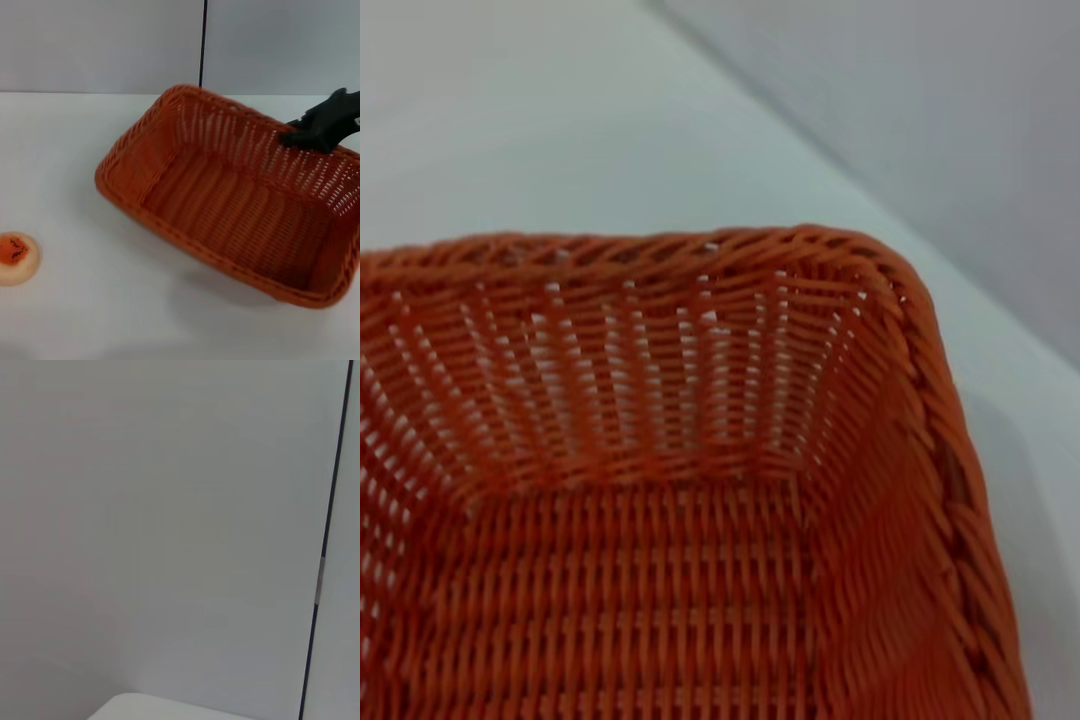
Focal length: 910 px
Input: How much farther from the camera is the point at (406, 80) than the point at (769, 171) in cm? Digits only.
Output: 11.1
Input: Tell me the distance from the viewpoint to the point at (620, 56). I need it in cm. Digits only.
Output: 56.3
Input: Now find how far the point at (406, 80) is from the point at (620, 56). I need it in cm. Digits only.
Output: 13.2
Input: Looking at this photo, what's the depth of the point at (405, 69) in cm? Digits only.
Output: 58.5
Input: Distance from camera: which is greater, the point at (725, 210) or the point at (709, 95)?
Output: point at (709, 95)
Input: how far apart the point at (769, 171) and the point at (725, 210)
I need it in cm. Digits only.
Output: 3.6
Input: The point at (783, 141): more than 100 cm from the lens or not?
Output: No
